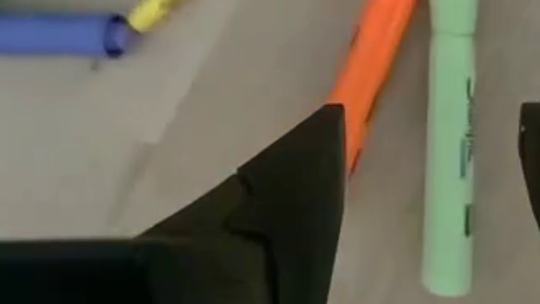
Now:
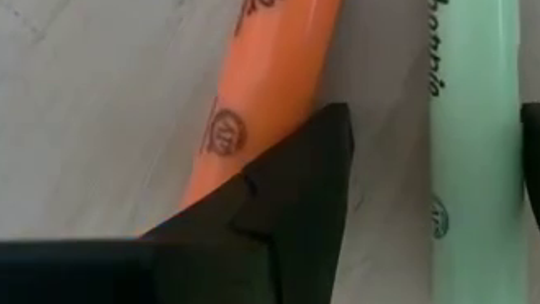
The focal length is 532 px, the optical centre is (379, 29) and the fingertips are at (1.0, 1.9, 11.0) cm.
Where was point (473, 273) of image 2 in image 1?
[443, 256]
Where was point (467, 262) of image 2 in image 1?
[439, 247]
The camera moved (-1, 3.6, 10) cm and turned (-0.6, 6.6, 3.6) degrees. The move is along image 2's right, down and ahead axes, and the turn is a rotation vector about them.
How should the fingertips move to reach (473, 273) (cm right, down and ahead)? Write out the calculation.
Same point in image 1: (443, 256)
Lens distortion: small
With the camera's turn undone = (443, 256) rotated by (0.6, -6.6, -3.6) degrees = (395, 245)
Shift in x = 395 - 473 = -78 px
Pixels from centre = 395 - 379 = 16 px
Depth = (focal length × move right - pixels from centre × move ahead) / shift = (532 × (-1) - 16 × 10) / (-78) = (-532 - 160) / (-78) = -692 / (-78) = 8.9 cm
Right of the camera = (x - centre x) × depth / focal length = (473 - 379) × 8.9 / 532 = 1.6 cm
Down from the camera = (y - centre y) × depth / focal length = (273 - 29) × 8.9 / 532 = 4.1 cm
Offset = (right, down, depth) - fingertips = (1.6, 4.1, 8.9) - (1.0, 1.9, 11.0) = (0.6, 2.2, -2.1) cm
Is that point where the fingertips would close? maybe
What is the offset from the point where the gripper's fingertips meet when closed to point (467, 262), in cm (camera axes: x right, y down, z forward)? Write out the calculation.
Same point in image 1: (439, 247)
Lens distortion: small
With the camera's turn undone = (439, 247) rotated by (0.6, -6.6, -3.6) degrees = (391, 237)
Shift in x = 391 - 467 = -76 px
Pixels from centre = 391 - 379 = 12 px
Depth = (focal length × move right - pixels from centre × move ahead) / shift = (532 × (-1) - 12 × 10) / (-76) = (-532 - 120) / (-76) = -652 / (-76) = 8.6 cm
Right of the camera = (x - centre x) × depth / focal length = (467 - 379) × 8.6 / 532 = 1.4 cm
Down from the camera = (y - centre y) × depth / focal length = (262 - 29) × 8.6 / 532 = 3.8 cm
Offset = (right, down, depth) - fingertips = (1.4, 3.8, 8.6) - (1.0, 1.9, 11.0) = (0.4, 1.9, -2.4) cm
Is that point where the fingertips would close? maybe
